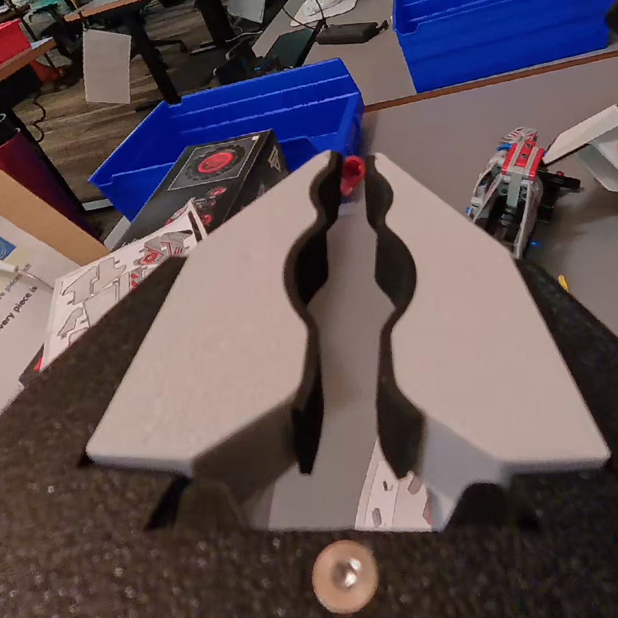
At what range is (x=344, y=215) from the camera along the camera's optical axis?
576 mm

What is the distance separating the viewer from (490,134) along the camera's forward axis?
23.16 inches

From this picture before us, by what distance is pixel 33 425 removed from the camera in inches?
2.93

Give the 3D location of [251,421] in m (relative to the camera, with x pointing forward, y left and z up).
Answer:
(0.073, 0.007, -0.014)

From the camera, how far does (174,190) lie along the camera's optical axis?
0.435 m

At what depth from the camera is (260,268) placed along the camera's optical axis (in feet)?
0.313

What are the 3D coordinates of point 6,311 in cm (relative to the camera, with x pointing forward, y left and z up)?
(37.6, 20.0, 0.3)

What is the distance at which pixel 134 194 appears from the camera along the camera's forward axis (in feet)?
2.055

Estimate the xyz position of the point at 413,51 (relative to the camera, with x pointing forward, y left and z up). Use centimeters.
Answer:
(67.4, -14.7, 36.2)

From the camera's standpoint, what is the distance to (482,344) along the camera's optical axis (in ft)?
0.263

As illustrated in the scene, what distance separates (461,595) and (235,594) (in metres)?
0.021

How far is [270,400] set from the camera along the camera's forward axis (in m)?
0.075

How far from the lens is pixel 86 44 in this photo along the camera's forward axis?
3.118 meters

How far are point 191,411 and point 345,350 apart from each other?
0.373m
